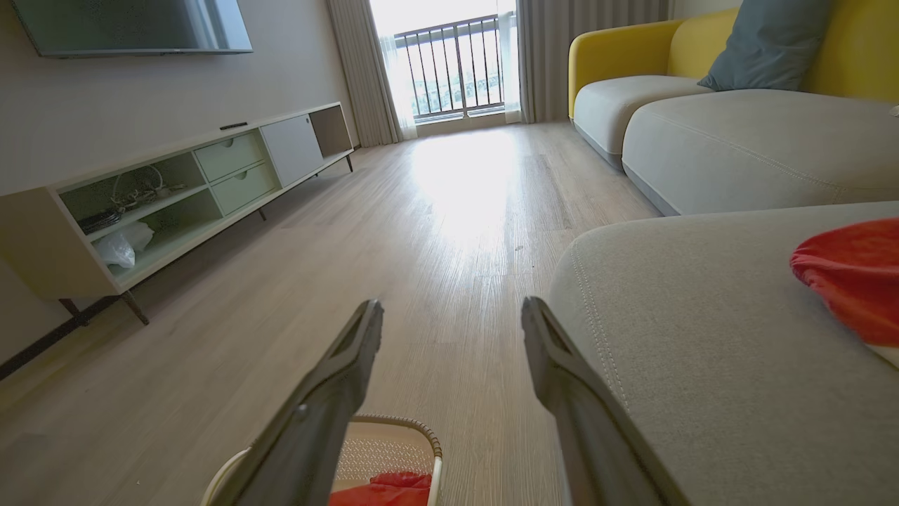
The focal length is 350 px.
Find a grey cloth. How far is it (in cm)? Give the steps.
Pixel: (376, 117)
Opposite edges: (344, 75), (384, 66)
Size in pixels = √((384 − 344)² + (75 − 66)²) = 41 px
True size ≈ 42.2 cm
Depth = focal length × true size / size in pixels = 350 × 42.2 / 41 = 360.2 cm
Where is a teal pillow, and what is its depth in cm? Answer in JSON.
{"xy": [766, 58], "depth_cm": 118.9}
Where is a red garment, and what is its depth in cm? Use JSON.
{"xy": [838, 271], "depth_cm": 25.4}
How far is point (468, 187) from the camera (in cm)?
193.8
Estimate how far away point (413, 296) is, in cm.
106.4
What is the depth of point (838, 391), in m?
0.215
